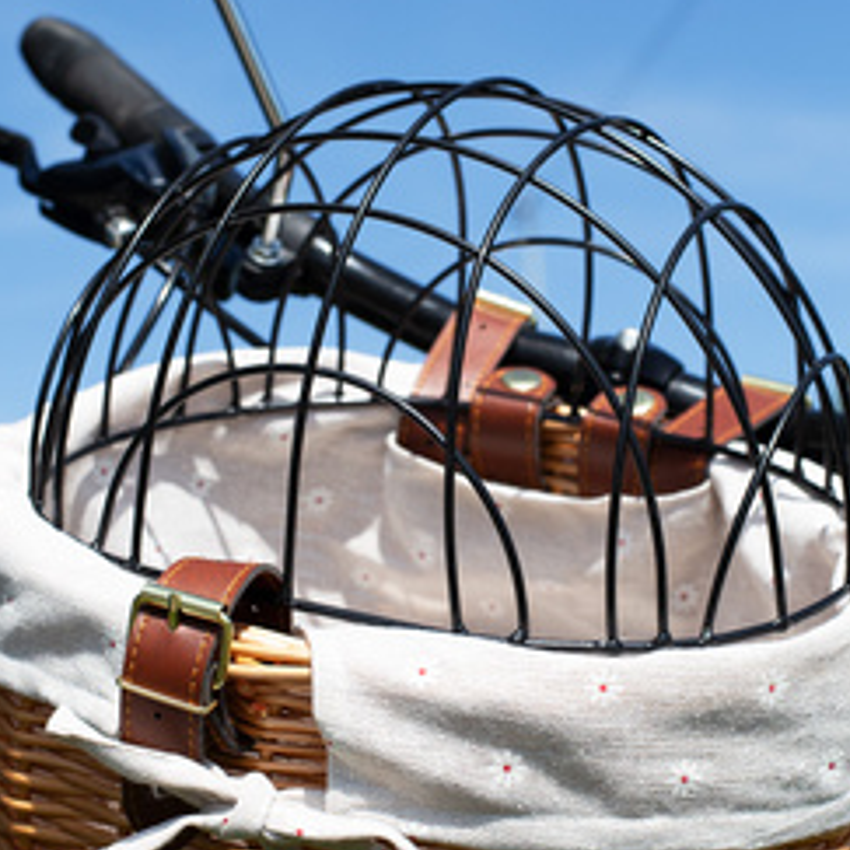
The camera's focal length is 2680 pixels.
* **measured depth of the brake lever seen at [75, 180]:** 54.7 inches
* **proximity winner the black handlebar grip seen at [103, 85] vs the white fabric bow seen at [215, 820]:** the white fabric bow
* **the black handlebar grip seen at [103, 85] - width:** 1.4 inches
